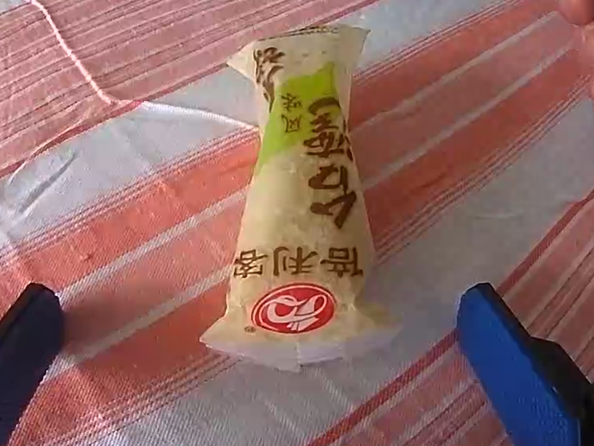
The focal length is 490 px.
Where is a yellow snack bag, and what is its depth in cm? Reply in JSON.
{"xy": [304, 245], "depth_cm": 9.4}
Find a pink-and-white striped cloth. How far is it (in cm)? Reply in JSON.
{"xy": [31, 108], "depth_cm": 14.7}
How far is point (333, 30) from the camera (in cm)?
12.5
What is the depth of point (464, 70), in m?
0.163
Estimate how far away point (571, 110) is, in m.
0.153
